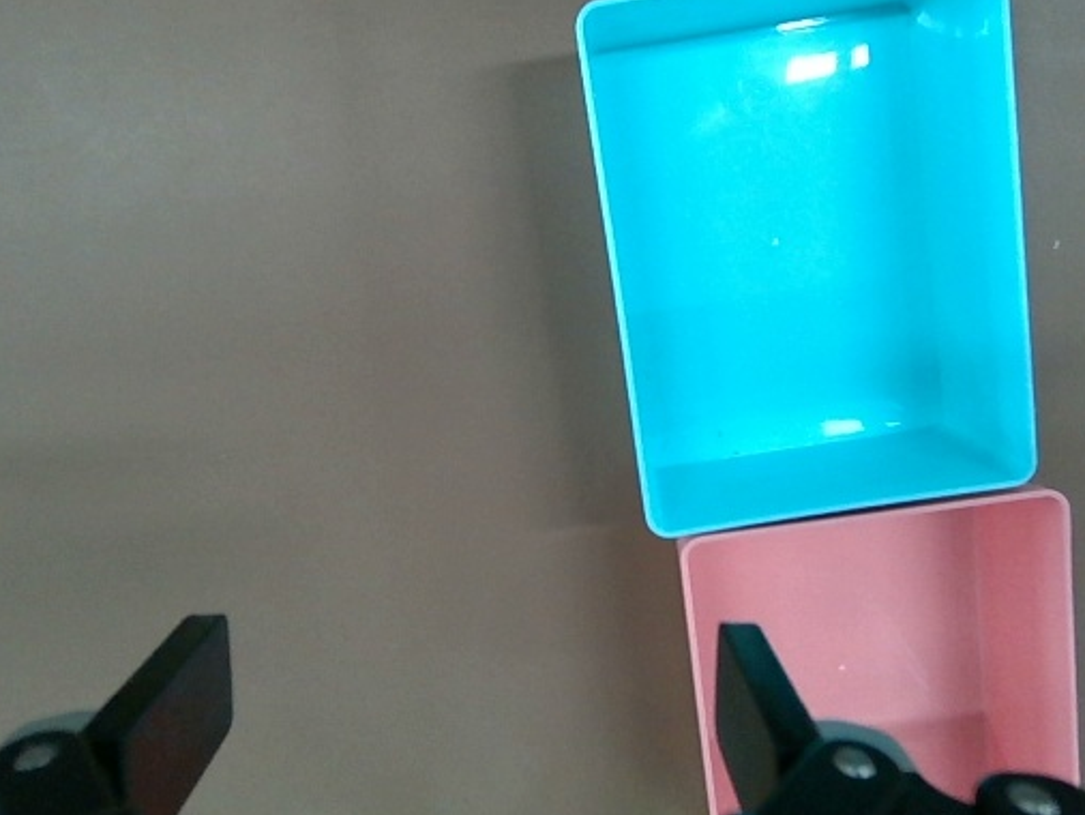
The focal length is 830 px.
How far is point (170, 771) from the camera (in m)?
0.12
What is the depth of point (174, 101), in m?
0.57
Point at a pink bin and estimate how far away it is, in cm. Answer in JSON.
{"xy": [918, 623], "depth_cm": 61.1}
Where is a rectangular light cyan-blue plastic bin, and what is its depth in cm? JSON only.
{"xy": [803, 125], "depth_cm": 56.5}
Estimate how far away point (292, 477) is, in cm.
60.6
